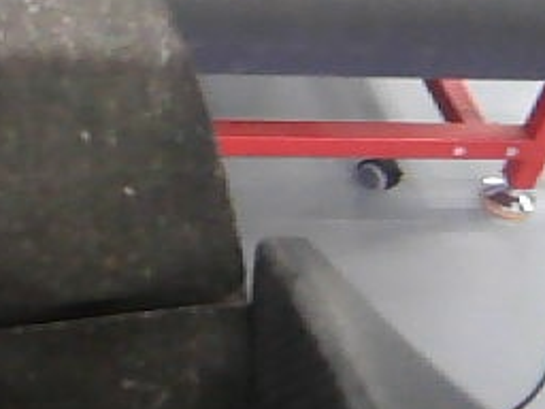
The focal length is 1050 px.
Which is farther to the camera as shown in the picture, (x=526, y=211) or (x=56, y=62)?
(x=526, y=211)

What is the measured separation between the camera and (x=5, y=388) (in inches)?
4.44

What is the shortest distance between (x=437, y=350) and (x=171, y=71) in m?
1.38

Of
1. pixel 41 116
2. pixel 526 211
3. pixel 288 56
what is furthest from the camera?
pixel 526 211

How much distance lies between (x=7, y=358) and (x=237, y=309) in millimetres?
35

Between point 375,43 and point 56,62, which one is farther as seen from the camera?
point 375,43

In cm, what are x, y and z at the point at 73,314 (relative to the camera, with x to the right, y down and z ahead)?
(-2.1, 1.2, 11.3)

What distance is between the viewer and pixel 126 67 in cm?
8.6

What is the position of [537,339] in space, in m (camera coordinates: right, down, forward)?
(0.330, 0.165, 1.461)

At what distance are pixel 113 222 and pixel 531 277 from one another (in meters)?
1.50

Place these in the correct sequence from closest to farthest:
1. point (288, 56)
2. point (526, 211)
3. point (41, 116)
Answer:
point (41, 116) < point (288, 56) < point (526, 211)

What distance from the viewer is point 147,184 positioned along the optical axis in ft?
0.28

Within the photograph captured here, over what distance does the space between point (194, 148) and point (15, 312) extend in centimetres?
3.7

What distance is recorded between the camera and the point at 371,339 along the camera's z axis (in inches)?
4.07

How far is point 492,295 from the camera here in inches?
58.59

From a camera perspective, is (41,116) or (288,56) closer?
(41,116)

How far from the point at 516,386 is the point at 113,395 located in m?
1.35

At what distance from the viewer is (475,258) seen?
1.53m

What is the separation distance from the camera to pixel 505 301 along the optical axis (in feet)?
4.89

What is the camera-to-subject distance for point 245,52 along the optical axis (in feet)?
1.92

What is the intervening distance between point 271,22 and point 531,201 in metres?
1.11

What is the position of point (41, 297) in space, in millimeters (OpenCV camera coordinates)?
(-25, 10, 114)

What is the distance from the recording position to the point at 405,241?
1515mm
